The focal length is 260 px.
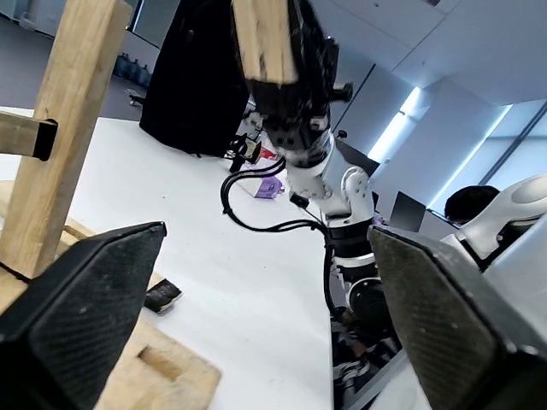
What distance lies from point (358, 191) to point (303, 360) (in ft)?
0.72

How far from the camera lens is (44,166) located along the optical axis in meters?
0.19

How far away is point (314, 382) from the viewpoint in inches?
12.08

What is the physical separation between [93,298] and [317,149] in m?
0.23

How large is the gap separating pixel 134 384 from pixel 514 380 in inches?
8.79

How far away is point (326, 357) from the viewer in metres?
0.35

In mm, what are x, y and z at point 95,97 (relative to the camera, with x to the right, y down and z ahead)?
(-126, -85, 184)

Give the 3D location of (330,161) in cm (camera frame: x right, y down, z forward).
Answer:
(6.1, -6.2, 27.7)

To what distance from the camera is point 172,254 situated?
36.2cm

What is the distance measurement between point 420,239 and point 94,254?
0.282ft

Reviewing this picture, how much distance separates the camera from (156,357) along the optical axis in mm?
214

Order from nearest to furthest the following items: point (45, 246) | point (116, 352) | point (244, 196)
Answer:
point (116, 352), point (45, 246), point (244, 196)

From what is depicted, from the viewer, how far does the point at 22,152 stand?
0.569ft

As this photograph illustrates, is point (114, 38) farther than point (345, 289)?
No

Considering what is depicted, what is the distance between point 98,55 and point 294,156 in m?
0.17

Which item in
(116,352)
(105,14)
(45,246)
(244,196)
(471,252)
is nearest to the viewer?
(116,352)

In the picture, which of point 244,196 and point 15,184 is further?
point 244,196

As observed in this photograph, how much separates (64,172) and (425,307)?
0.768 feet

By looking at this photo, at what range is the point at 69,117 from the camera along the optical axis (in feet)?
0.59

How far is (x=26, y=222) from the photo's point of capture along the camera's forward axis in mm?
196

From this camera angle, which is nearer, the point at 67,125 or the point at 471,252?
the point at 67,125

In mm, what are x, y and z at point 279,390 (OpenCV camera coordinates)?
(7, 181, 273)

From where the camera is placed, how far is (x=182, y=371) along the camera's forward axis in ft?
0.70
